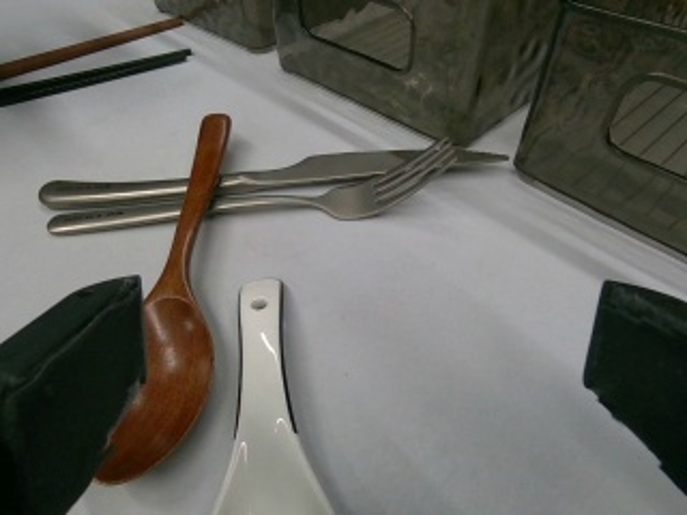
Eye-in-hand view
Pixel (333, 239) appears at a camera distance of 8.0 inches.
In camera coordinates, pixel (224, 131) has a depth of 9.2 inches.
From the look of it, pixel (93, 413) is 2.7 inches from the camera.
Straight-line distance, pixel (518, 286) to pixel (84, 393): 6.2 inches.
Pixel (333, 239) and pixel (31, 209) sit about 6.1 inches from each other.
Taking depth into account, pixel (224, 131) and pixel (428, 59) are 4.1 inches apart.
The z-distance from the camera to pixel (428, 59) is 8.7 inches.
Pixel (84, 393) is at a depth of 2.6 inches.
